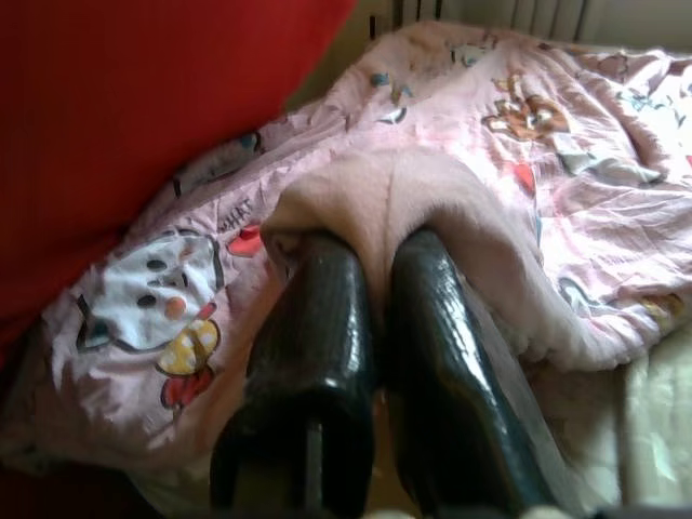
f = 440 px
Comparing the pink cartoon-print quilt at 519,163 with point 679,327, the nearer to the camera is point 679,327.
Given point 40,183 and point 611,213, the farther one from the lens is point 611,213.
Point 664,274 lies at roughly 21.0 inches from the camera.
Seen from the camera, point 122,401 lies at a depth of 16.5 inches.
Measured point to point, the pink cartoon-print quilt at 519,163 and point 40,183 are 26.6 inches apart.
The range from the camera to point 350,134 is 30.8 inches.
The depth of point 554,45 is 47.0 inches.
